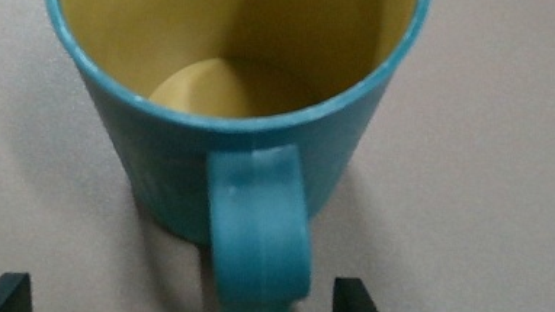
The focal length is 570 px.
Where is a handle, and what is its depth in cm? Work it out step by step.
Position in the image: (260, 238)
Endpoints: (213, 245), (308, 237)
Span in pixels = √((308 − 213)² + (245 − 237)²) = 95 px
Physical span ≈ 1.7 cm
Distance from the camera = focal length × physical span / span in pixels = 570 × 1.7 / 95 = 10.2 cm
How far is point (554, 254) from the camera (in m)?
0.180
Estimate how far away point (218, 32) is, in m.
0.203
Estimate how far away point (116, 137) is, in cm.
13.1
